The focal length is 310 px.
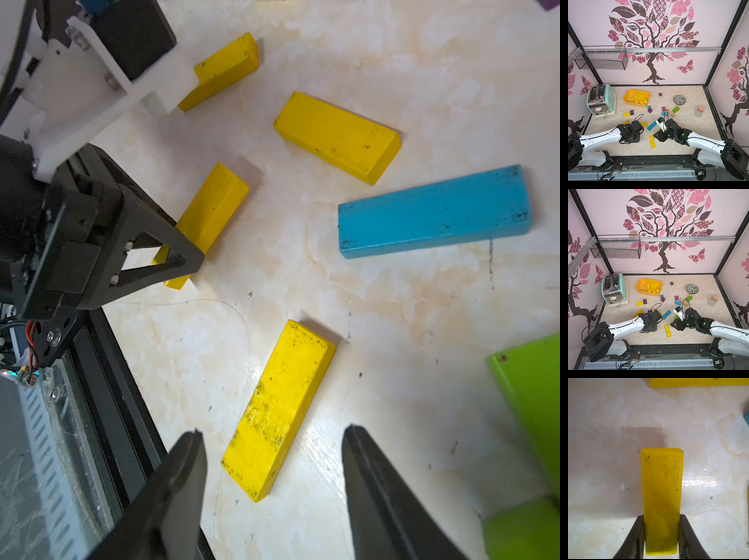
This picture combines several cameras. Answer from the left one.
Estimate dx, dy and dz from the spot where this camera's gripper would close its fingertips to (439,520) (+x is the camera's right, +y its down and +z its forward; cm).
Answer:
(7.4, 5.5, 5.2)

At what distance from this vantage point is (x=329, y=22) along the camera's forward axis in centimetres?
25.2

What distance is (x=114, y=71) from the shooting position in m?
0.138

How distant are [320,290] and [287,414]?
7.1 centimetres

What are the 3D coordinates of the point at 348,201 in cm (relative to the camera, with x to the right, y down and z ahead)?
(4.4, -4.9, 20.7)

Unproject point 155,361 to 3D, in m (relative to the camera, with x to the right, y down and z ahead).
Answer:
(-0.102, 0.062, 0.255)

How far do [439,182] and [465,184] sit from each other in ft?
0.041

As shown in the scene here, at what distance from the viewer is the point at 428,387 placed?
162 millimetres

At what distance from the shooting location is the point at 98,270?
0.162 m

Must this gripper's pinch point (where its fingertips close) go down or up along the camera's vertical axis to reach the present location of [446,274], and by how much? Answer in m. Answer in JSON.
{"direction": "up", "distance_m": 0.050}

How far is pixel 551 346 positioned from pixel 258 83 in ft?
0.887

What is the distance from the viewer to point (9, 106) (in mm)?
132

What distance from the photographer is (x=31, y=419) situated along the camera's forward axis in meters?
0.308

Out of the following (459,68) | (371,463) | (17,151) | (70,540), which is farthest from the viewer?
(70,540)

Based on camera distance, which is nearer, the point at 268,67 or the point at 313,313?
the point at 313,313

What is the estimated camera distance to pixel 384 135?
18.9 cm

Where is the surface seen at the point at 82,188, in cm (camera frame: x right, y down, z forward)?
(-9.5, -4.1, 14.8)

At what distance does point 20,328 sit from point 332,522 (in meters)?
0.400

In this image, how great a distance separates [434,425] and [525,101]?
0.168m

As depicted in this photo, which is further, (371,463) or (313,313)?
(313,313)

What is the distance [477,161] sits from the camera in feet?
0.577

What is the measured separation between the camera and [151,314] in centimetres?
27.1

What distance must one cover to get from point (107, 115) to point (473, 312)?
0.655 feet

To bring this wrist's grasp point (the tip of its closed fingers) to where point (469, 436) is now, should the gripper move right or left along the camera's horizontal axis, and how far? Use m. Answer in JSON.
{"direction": "right", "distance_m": 0.089}

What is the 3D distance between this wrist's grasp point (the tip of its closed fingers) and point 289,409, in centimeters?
8.4

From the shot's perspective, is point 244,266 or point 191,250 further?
point 244,266

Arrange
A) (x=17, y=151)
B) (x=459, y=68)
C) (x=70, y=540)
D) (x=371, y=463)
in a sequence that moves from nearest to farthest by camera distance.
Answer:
1. (x=371, y=463)
2. (x=17, y=151)
3. (x=459, y=68)
4. (x=70, y=540)
